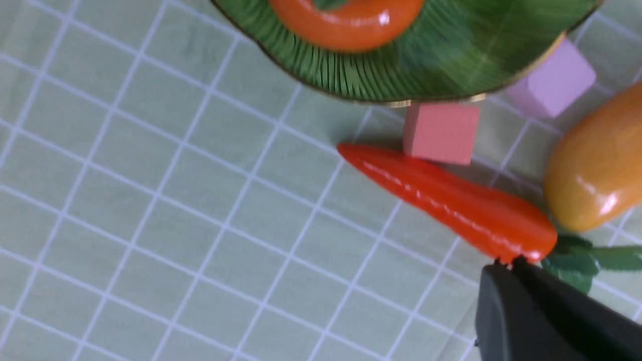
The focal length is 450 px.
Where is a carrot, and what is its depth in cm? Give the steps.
Position in the image: (489, 216)
Edges: (370, 146), (548, 253)
Apparent span = √((548 − 370)² + (253 − 146)²) = 208 px
Physical span ≈ 12.3 cm
Depth = focal length × physical span ÷ apparent span = 450 × 12.3 ÷ 208 = 26.6 cm
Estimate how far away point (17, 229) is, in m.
0.295
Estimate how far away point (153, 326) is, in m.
0.309
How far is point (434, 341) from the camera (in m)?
0.317
